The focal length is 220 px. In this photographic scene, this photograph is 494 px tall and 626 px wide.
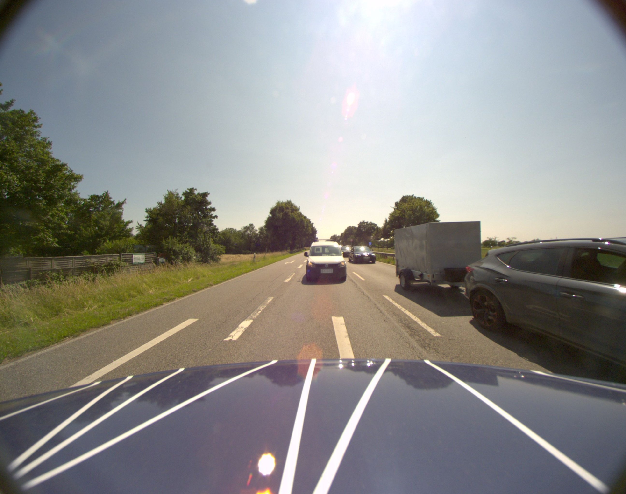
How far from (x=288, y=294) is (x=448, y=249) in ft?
16.9

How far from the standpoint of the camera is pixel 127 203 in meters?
34.7

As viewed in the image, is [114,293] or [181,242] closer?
[114,293]

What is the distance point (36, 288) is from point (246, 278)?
10589 mm

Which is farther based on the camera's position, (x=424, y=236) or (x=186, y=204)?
(x=186, y=204)

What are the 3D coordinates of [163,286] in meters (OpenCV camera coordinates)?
(-6.62, 1.63, 9.67)

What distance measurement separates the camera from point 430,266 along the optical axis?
637cm

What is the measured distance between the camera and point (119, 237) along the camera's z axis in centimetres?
2760

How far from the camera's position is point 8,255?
1043cm

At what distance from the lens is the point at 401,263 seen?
304 inches

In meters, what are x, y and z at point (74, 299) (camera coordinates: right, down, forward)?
(-6.86, 1.45, 6.29)

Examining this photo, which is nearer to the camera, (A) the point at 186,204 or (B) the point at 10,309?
(B) the point at 10,309

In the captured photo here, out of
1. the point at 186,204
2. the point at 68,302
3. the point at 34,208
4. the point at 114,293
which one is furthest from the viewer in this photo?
the point at 186,204

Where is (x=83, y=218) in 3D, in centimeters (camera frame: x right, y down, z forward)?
(-3126, -416, 2981)

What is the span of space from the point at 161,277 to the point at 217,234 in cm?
2362

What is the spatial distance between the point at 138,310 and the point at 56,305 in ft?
6.53

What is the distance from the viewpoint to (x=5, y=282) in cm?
1016

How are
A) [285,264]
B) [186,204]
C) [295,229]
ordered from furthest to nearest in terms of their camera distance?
[295,229] > [186,204] > [285,264]

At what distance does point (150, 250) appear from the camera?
25766 millimetres

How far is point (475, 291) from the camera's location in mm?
3880

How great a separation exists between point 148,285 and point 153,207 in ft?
80.8

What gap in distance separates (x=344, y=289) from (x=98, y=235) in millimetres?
31395

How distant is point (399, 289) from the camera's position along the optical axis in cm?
757
